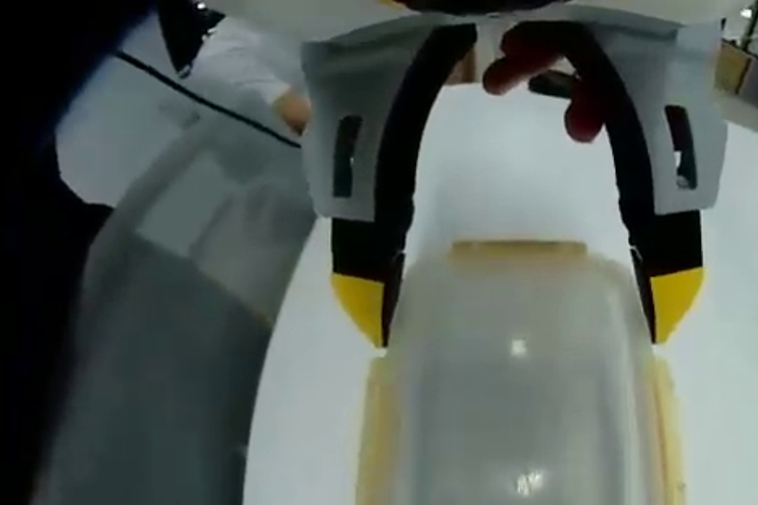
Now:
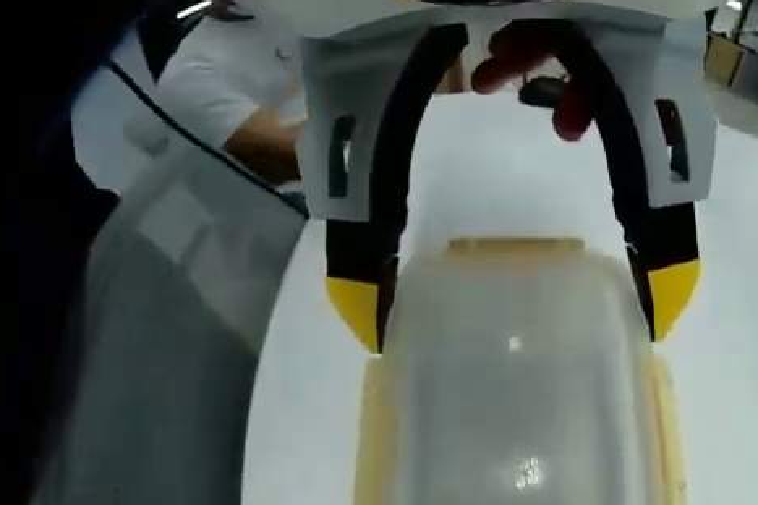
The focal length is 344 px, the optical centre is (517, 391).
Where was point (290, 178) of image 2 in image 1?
hidden
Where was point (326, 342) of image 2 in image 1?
hidden
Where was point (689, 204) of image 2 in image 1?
on the gripper
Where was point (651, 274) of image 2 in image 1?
on the gripper
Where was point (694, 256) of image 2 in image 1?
on the gripper
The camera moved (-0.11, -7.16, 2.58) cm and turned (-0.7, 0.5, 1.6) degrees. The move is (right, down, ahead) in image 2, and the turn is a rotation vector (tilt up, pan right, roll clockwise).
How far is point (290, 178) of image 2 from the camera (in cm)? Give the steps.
In image 1: hidden, so can't triangulate
Depth: about 39.1 cm
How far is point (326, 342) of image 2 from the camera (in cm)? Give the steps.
In image 1: hidden, so can't triangulate
Depth: about 20.7 cm
